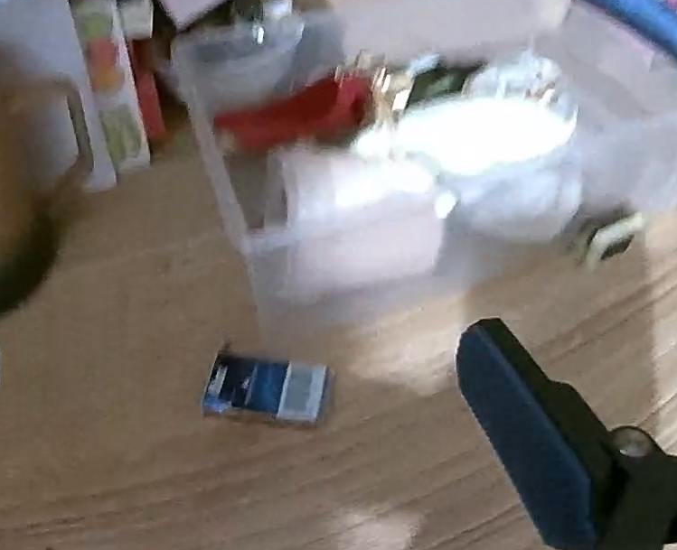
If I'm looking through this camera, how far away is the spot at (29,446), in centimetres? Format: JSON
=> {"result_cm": 19.5}
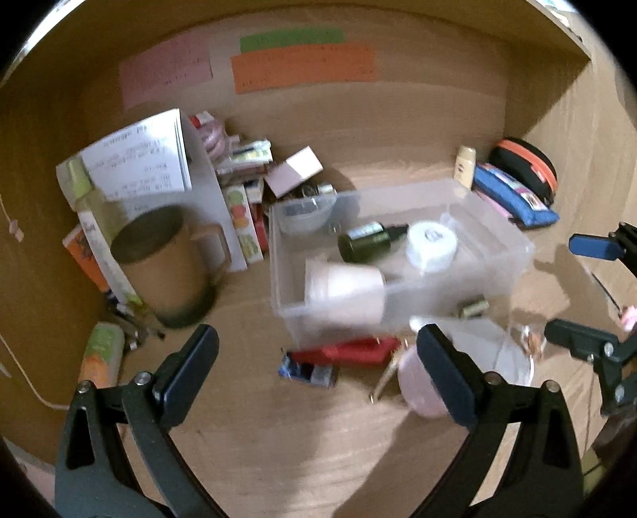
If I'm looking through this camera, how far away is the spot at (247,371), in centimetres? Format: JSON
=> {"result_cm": 20.3}
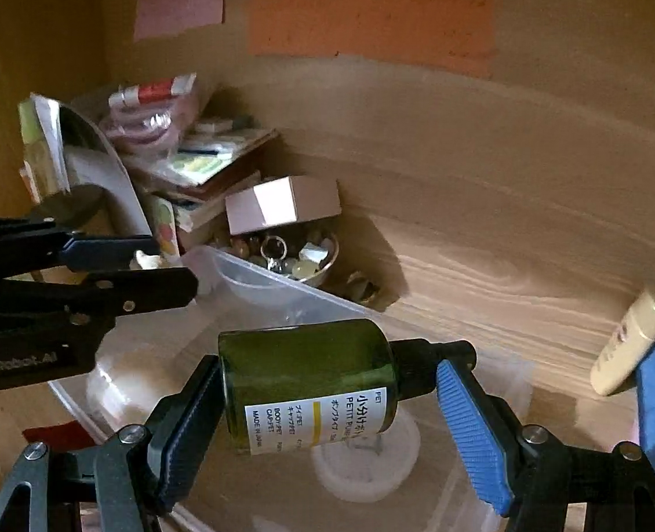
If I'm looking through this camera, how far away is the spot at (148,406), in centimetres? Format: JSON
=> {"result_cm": 17.2}
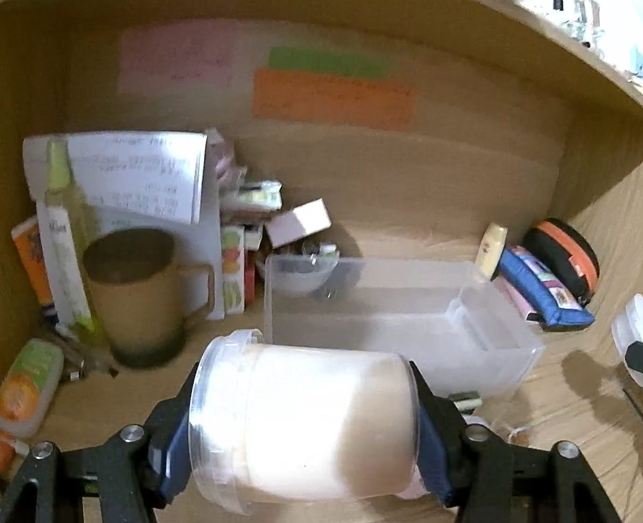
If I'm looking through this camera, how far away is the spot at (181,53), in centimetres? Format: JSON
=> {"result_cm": 31.7}
